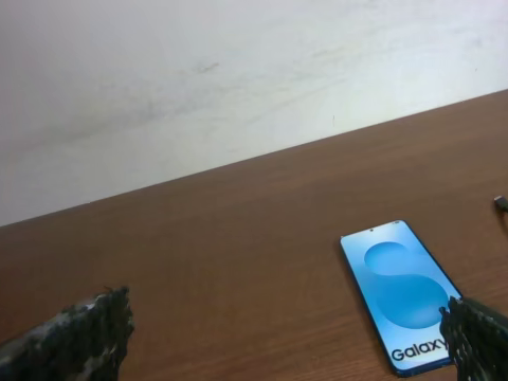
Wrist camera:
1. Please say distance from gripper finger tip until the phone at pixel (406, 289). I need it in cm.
23.1 centimetres
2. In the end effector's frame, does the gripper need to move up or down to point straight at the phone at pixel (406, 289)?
down
